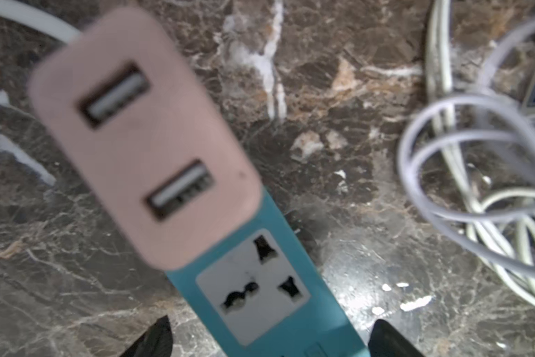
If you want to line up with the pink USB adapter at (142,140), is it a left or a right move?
Left.
